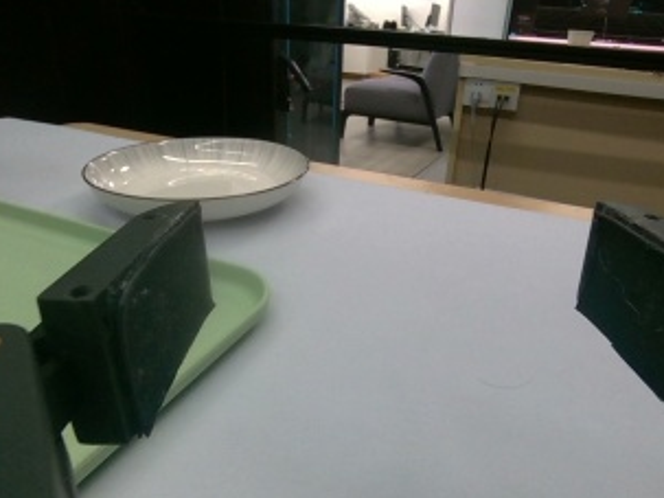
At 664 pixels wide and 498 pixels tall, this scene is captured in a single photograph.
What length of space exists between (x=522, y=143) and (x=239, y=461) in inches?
59.32

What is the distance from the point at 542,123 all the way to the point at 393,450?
1473 mm

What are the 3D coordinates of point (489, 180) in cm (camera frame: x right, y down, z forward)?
(53.3, -22.9, 156.7)

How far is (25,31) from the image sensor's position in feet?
3.421

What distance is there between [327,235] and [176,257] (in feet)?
0.891

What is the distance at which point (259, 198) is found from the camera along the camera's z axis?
0.360 m

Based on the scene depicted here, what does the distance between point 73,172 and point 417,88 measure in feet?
7.636

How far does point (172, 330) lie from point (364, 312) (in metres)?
0.187

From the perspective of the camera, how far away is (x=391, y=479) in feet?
0.562

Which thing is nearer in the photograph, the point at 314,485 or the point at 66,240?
the point at 314,485

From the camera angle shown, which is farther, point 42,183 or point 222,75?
point 222,75

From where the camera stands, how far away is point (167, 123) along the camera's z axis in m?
1.424

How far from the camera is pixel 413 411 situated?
20.0 centimetres

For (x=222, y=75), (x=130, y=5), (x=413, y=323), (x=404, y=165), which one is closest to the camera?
(x=413, y=323)

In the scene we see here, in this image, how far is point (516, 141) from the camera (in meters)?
1.482

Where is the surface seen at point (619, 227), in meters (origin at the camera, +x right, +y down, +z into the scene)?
(0.056, -0.004, 0.088)

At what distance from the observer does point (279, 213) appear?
0.397 metres

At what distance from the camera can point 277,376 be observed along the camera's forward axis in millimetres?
222

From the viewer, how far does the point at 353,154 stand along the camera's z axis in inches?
122.68

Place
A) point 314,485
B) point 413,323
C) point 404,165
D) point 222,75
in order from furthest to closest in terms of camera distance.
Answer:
point 404,165
point 222,75
point 413,323
point 314,485

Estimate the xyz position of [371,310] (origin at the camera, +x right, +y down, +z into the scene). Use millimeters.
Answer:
(23, 35, 270)

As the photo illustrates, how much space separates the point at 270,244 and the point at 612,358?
22.6 centimetres

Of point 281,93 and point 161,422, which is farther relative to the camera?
point 281,93
